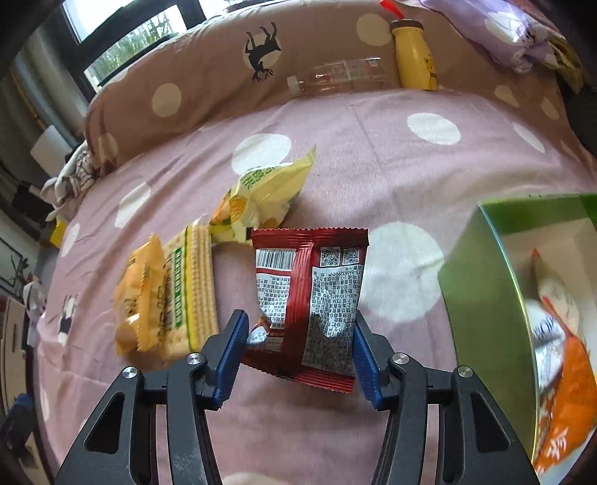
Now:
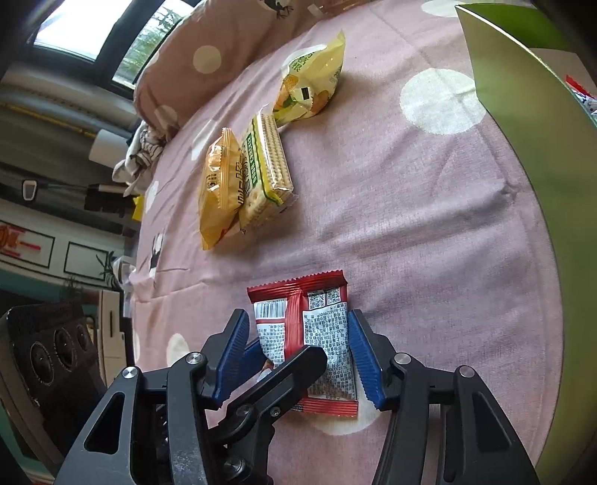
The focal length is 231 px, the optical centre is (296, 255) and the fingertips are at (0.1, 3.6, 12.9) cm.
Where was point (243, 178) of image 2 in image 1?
[165, 306]
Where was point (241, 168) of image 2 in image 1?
[163, 293]
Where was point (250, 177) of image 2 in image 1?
[174, 310]
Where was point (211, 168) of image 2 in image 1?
[131, 290]
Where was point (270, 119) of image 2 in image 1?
[206, 234]
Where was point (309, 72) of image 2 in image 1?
[261, 193]
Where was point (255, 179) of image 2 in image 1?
[180, 320]
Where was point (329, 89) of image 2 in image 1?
[278, 217]
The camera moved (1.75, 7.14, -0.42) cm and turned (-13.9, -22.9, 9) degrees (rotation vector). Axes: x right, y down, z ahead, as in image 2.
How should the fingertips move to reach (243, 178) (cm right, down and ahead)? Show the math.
In image 1: (165, 306)
Lens distortion: too large to triangulate
Depth ≈ 18.7 cm
Right of the camera ≈ -4.6 cm
Down from the camera ≈ -6.6 cm
From the fingertips = (right, down, depth) - fingertips = (-4.6, -6.6, 18.7) - (0.1, 3.6, 12.9) = (-4.7, -10.2, 5.8) cm
Between the fingers? no
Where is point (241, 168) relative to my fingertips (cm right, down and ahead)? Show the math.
In image 1: (163, 293)
Lens distortion: too large to triangulate
Depth ≈ 18.1 cm
Right of the camera ≈ -4.7 cm
Down from the camera ≈ -7.3 cm
From the fingertips = (right, down, depth) - fingertips = (-4.7, -7.3, 18.1) - (0.1, 3.6, 12.9) = (-4.8, -10.9, 5.2) cm
Between the fingers? no
